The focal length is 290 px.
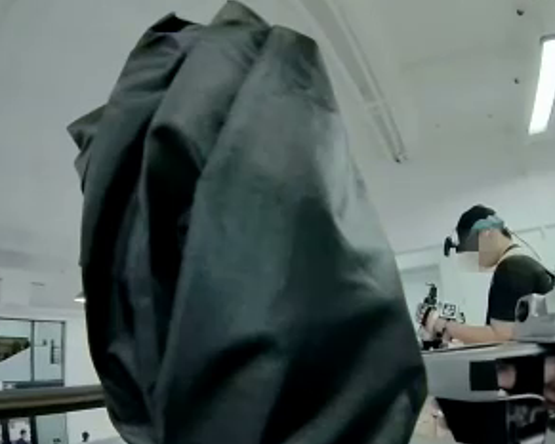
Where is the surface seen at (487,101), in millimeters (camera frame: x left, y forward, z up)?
(-2245, 2769, 1410)

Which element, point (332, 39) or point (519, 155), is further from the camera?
point (519, 155)

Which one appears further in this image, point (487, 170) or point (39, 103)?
point (487, 170)

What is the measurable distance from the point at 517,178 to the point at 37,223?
23.235 ft

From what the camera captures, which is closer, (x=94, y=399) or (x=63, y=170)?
(x=94, y=399)

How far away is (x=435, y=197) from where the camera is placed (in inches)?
143.32

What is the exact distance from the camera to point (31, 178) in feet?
10.263

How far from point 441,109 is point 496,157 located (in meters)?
1.150

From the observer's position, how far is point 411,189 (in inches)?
148.70

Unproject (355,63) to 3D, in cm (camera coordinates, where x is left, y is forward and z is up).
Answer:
(-67.9, 247.0, 142.0)

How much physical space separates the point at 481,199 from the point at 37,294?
25.884ft

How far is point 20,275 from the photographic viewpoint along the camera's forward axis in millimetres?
4452

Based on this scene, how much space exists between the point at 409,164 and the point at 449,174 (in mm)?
544

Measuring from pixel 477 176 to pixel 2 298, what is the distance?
8.150 meters

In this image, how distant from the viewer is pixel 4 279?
13.750 feet

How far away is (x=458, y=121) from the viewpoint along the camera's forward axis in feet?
10.170

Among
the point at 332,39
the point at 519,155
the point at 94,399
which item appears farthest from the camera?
the point at 519,155

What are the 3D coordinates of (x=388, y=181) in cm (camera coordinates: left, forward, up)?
(-150.9, 390.8, 58.5)

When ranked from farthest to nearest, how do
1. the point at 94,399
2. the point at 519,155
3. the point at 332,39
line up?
the point at 519,155
the point at 332,39
the point at 94,399

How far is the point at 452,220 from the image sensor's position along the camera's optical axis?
352.8cm

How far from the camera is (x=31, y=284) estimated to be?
183.13 inches

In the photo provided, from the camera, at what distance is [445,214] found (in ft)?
11.722

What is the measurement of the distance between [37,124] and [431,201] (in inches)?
186.89
